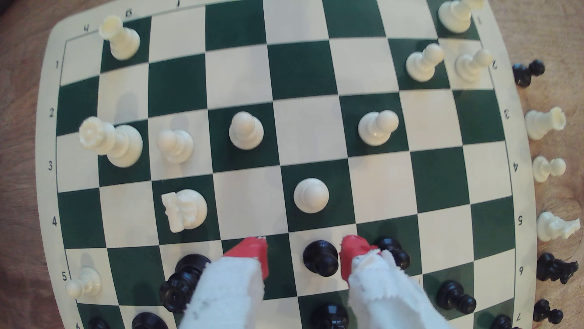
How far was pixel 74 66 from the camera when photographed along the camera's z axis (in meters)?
0.200

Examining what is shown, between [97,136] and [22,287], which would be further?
[22,287]

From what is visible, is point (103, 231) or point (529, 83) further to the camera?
point (529, 83)

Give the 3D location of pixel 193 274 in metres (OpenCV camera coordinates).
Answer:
(-0.054, 0.049, 0.167)

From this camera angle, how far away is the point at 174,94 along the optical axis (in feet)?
0.671

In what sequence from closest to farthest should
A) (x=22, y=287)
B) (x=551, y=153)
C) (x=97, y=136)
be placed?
1. (x=97, y=136)
2. (x=22, y=287)
3. (x=551, y=153)

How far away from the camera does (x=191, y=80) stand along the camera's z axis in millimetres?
206

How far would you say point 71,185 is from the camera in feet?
0.633

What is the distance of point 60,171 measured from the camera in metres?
0.193

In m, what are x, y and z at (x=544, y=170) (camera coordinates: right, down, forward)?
(0.168, -0.002, 0.215)

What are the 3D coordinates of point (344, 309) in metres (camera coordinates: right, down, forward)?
(0.022, 0.078, 0.201)

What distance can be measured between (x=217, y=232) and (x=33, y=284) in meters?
0.158

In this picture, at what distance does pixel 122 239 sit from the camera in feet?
0.636

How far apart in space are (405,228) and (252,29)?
0.494ft

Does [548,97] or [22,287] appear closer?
[22,287]

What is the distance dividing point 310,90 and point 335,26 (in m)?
0.047

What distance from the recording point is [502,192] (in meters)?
0.218

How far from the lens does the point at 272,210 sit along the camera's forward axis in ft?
0.668

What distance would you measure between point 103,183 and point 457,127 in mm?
221

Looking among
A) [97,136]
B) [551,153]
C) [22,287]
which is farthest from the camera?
[551,153]

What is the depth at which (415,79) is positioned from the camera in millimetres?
219

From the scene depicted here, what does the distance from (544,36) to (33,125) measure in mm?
413

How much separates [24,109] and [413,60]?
277mm
